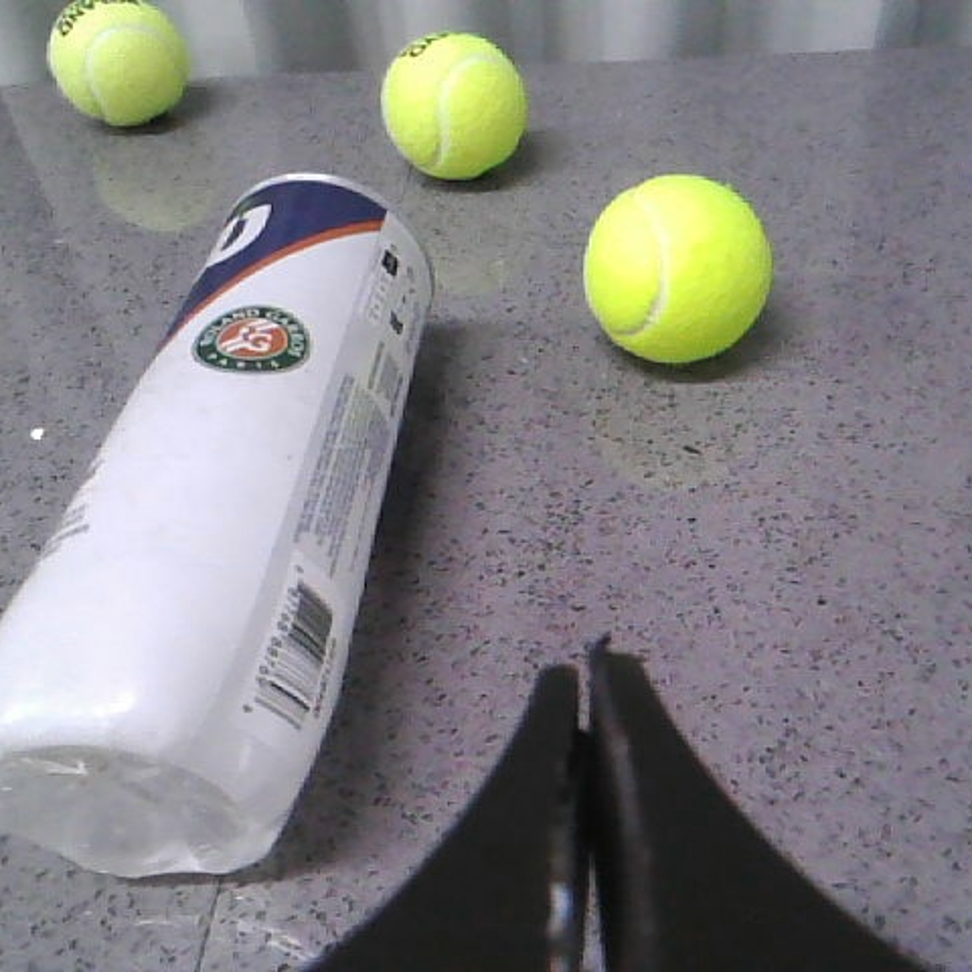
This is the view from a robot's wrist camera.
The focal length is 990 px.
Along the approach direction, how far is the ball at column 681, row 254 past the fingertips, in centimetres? 23.9 cm
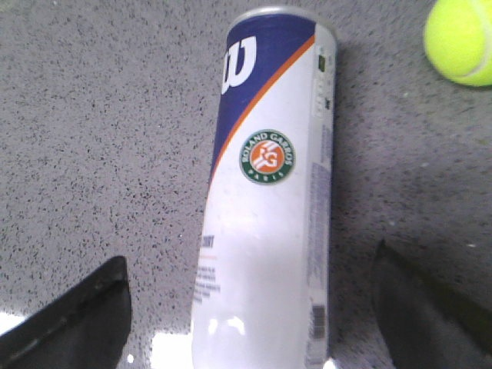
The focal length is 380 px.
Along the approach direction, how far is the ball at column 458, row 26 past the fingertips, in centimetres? 13.6 cm
